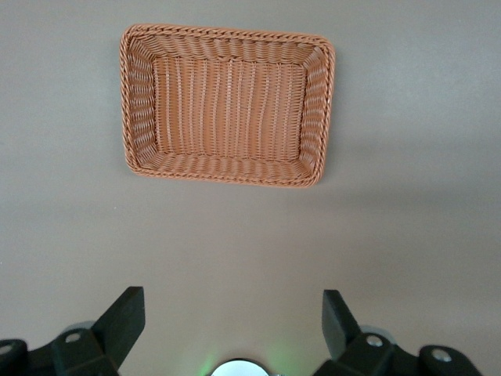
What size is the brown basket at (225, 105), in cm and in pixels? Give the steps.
True size ~ 34.5 cm
Edge pixels: (122, 98), (330, 112)
Size in pixels = sqrt((330 - 122)**2 + (112 - 98)**2) = 208 px
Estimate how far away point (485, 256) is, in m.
0.614
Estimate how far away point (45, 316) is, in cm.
68.0
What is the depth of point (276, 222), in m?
0.610
